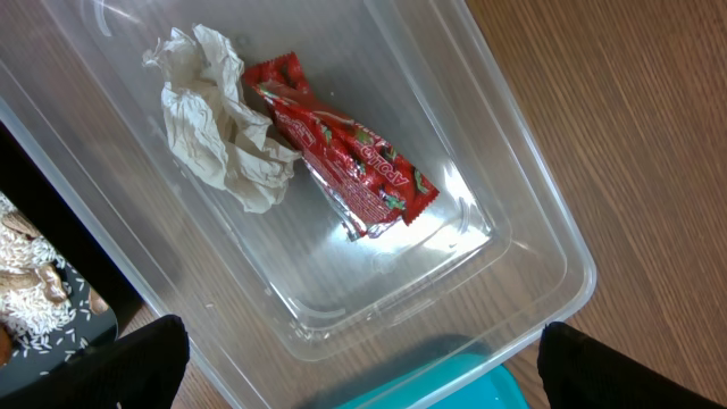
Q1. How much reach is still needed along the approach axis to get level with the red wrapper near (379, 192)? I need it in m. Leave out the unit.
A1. 0.135

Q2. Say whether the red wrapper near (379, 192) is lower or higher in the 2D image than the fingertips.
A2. Higher

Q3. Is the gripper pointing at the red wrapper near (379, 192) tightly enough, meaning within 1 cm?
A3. No

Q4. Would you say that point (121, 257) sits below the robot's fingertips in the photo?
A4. No

